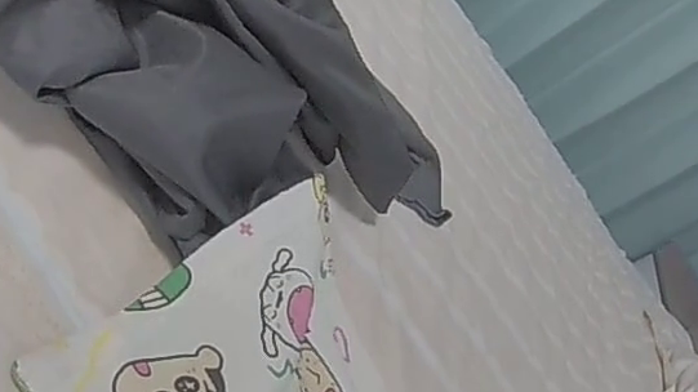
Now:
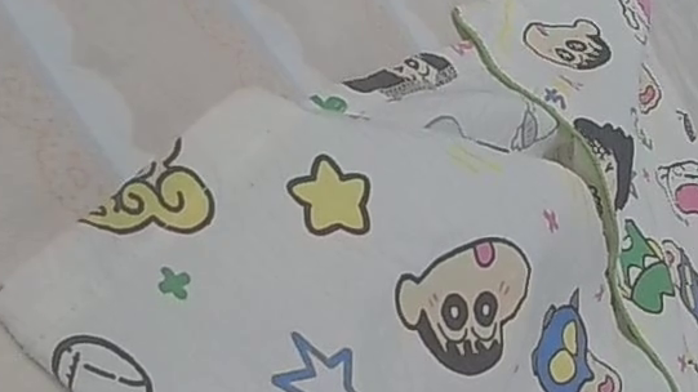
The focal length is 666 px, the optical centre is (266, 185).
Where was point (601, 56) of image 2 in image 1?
out of view
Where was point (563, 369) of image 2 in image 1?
out of view
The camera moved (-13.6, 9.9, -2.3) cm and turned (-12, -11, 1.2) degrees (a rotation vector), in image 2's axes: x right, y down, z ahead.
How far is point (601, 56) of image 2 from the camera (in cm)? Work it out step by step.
In image 1: out of view, so can't triangulate
Depth ≈ 31.0 cm
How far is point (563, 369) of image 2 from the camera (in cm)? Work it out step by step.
In image 1: out of view, so can't triangulate
Depth ≈ 23.9 cm
